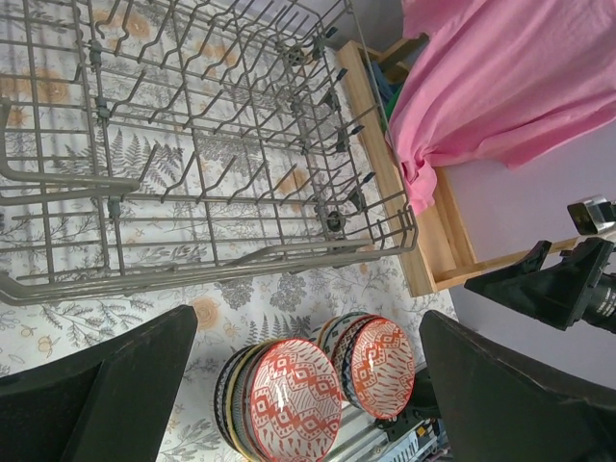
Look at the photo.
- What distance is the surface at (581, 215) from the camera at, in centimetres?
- Approx. 43.7 cm
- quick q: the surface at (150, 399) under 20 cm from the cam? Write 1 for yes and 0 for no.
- 1
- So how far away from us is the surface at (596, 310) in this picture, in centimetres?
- Approx. 40.2 cm
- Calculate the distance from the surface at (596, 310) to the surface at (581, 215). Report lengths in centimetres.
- Approx. 11.2 cm
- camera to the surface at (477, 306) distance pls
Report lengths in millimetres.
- Approx. 902 mm
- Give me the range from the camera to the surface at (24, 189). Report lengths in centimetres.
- Approx. 37.0 cm
